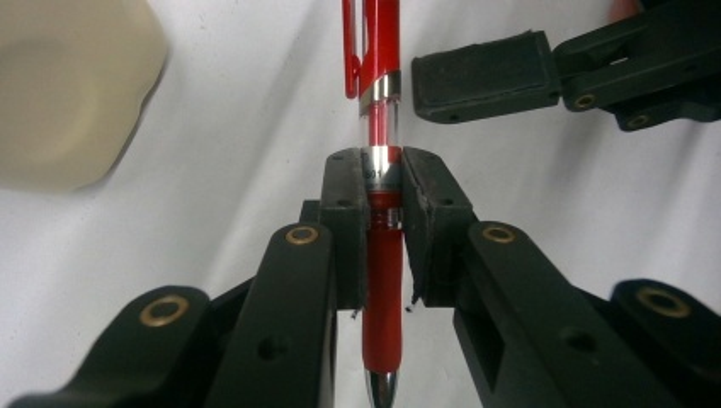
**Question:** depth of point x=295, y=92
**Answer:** 155 mm

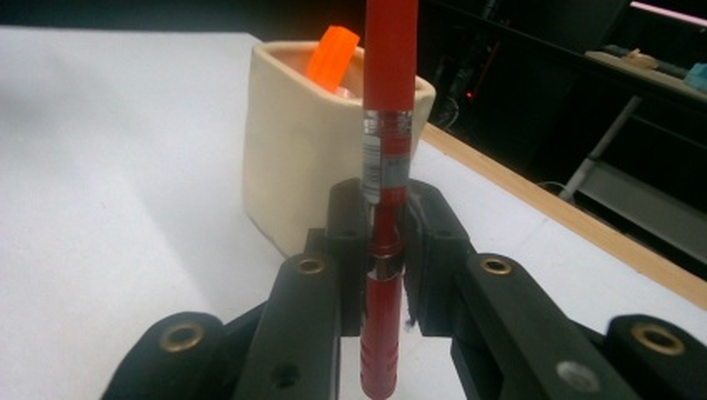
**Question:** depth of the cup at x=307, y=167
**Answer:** 173 mm

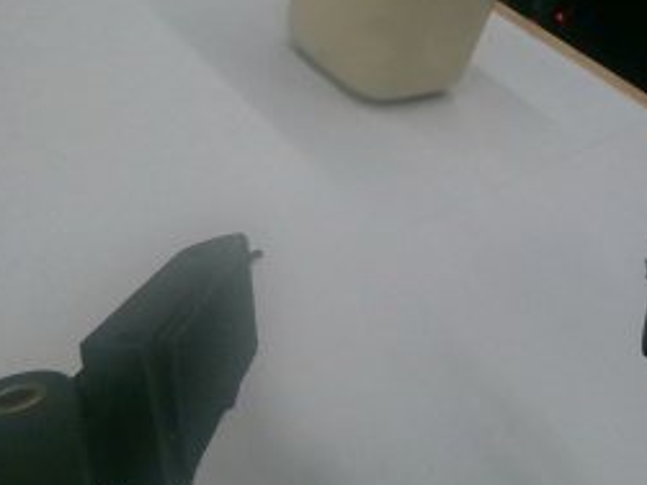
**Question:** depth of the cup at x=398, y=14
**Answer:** 243 mm

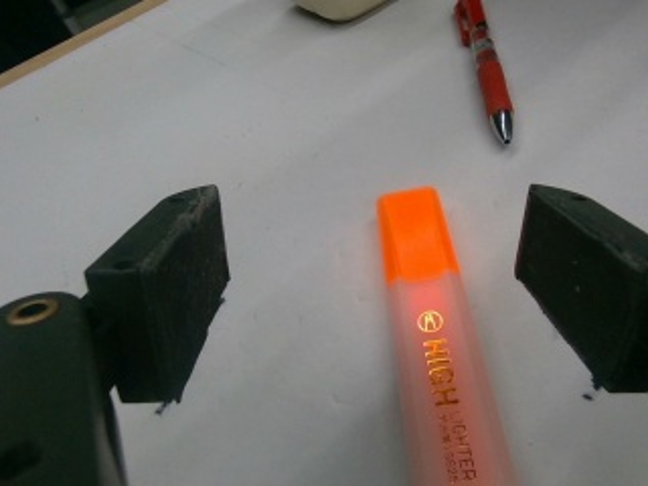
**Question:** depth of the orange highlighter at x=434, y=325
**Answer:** 124 mm

